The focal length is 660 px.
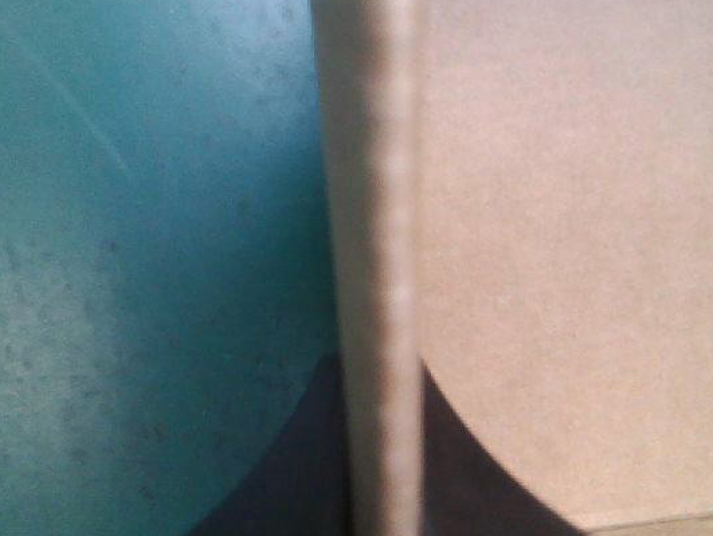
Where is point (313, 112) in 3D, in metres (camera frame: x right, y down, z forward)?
(-0.013, -0.047, 0.198)

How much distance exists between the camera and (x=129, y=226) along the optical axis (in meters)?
0.200

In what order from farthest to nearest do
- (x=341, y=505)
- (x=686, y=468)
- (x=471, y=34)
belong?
(x=686, y=468) > (x=471, y=34) > (x=341, y=505)

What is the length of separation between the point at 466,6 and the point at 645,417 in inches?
5.63

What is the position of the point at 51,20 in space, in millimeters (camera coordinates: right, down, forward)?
(-87, -71, 189)

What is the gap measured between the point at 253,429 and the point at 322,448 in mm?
133

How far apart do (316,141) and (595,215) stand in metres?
0.091

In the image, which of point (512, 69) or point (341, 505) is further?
point (512, 69)

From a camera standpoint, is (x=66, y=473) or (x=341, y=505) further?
(x=66, y=473)

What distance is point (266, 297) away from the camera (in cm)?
20.7

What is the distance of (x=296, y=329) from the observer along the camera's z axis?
20.9 centimetres

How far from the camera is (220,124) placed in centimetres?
19.7

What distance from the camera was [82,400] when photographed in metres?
0.208

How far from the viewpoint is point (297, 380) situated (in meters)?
0.212

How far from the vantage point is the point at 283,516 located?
7.2cm

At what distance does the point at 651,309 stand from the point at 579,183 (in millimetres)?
48

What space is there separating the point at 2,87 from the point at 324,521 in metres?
0.173

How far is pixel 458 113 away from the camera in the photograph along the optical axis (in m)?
0.200

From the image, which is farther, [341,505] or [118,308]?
[118,308]

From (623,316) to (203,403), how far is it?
0.136m

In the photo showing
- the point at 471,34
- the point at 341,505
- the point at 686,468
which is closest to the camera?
the point at 341,505

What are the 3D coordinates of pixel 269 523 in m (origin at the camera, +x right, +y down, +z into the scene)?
(-0.009, 0.026, 0.071)

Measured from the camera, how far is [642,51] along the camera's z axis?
0.200 metres
